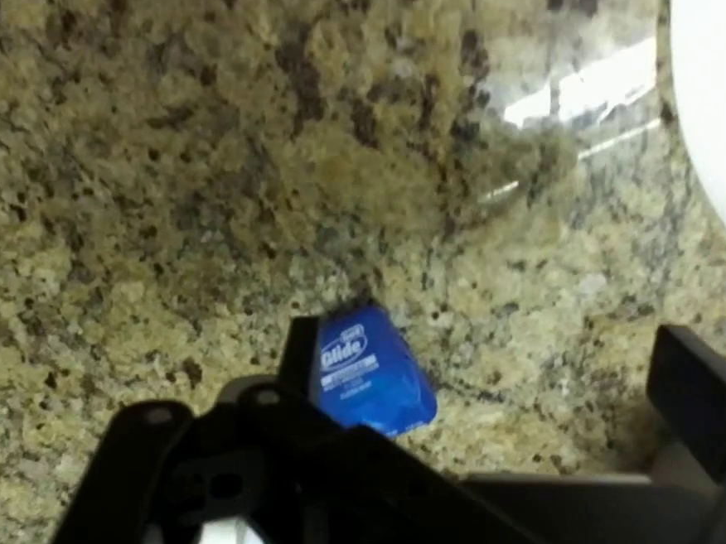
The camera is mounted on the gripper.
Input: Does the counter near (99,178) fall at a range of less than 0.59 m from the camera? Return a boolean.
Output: true
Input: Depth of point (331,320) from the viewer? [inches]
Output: It's 10.0 in away.
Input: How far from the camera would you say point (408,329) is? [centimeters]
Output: The depth is 25.4 cm.
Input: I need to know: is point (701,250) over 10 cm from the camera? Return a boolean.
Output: true
